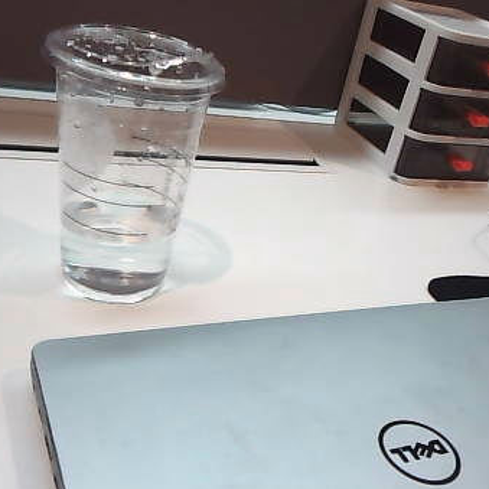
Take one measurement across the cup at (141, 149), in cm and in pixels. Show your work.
Real size ≈ 15.6 cm
Opposite edges: (132, 28), (152, 294)
Apparent size = √((152 - 132)² + (294 - 28)²) = 267 px
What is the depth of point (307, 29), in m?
0.729
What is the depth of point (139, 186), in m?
0.354
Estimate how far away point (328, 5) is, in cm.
72.0
